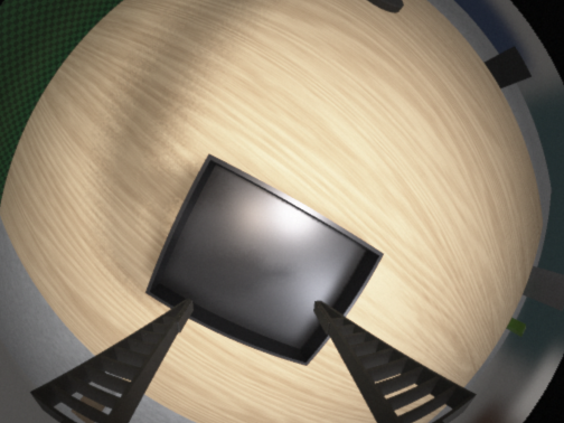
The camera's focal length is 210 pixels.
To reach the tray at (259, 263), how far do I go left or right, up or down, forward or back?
right 0.2 in, up 0.4 in, forward 2.9 in
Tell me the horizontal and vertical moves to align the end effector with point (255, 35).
right 0.1 in, up 10.7 in
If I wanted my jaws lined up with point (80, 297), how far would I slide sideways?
left 9.7 in
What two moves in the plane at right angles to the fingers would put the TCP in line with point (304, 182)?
right 2.0 in, up 3.4 in
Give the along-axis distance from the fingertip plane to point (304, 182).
2.9 in
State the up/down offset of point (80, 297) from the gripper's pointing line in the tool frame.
down 2.3 in
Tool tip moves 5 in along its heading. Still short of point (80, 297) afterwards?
no
